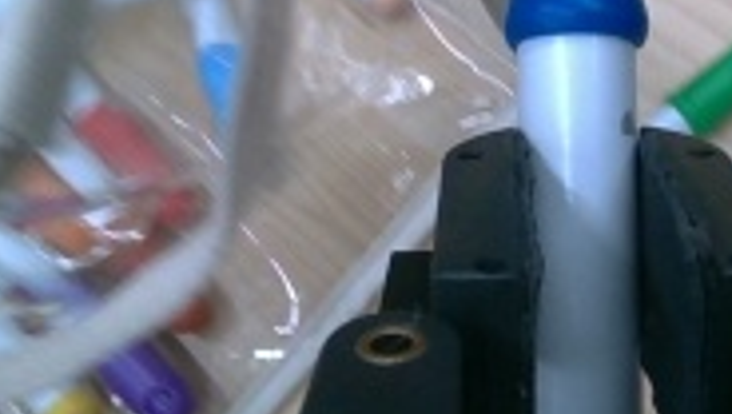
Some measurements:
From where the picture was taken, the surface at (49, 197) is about 310 mm away.
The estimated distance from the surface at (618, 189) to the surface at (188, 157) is 225 mm.
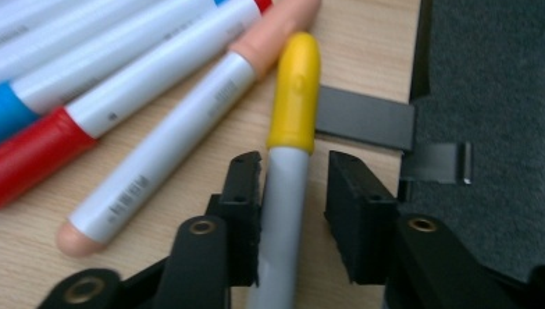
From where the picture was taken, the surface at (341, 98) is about 123 mm away.
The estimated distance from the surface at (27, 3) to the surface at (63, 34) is 20 mm.
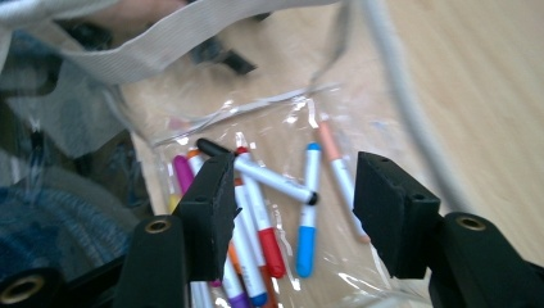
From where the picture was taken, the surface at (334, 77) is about 342 mm away.
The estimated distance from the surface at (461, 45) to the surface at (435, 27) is 40 mm.
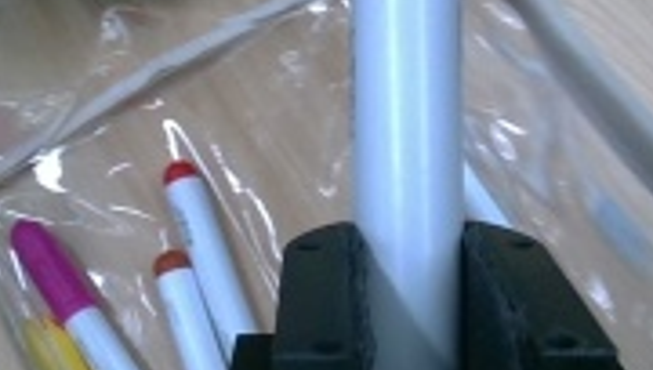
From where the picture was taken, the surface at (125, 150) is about 332 mm away.
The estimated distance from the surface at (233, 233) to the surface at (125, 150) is 60 mm.
